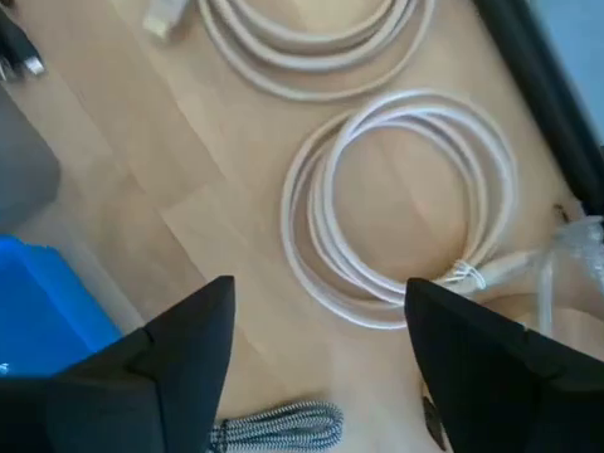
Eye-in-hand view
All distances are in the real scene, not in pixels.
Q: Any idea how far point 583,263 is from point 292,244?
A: around 193 mm
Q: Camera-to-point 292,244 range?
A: around 264 mm
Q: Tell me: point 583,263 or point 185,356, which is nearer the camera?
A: point 185,356
